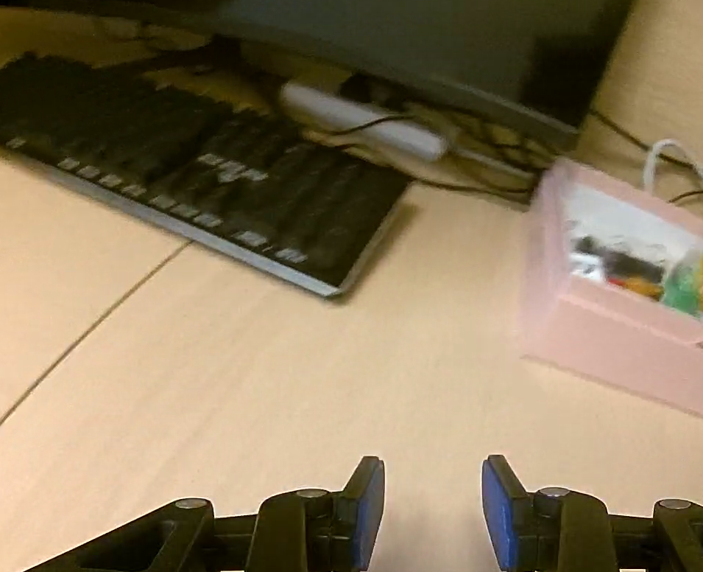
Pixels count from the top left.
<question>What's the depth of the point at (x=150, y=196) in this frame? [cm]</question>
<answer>It's roughly 34.8 cm from the lens.</answer>
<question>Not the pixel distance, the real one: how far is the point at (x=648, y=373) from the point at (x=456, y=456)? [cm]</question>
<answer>I get 14.9 cm.</answer>
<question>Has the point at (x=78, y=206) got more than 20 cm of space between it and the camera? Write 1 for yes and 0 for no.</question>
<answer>1</answer>
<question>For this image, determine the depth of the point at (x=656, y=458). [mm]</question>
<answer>Roughly 284 mm.</answer>
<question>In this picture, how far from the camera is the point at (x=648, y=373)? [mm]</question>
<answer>Around 312 mm.</answer>
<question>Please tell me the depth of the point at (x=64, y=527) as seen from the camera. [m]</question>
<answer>The point at (x=64, y=527) sits about 0.192 m away.</answer>
